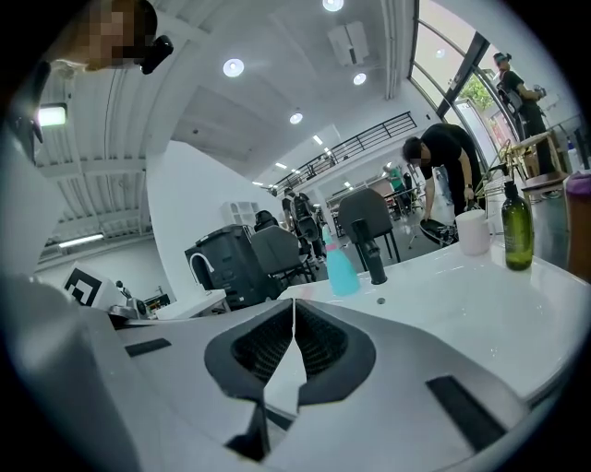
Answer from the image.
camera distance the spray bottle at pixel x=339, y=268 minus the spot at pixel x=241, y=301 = -1.0 metres
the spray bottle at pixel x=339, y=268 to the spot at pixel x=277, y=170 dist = 7.7 metres
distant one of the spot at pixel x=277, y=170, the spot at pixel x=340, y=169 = the spot at pixel x=277, y=170
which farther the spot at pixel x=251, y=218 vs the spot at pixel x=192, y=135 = the spot at pixel x=192, y=135
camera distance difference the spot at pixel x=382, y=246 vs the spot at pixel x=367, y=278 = 1.5 metres
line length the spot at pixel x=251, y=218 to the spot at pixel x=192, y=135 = 4.7 metres
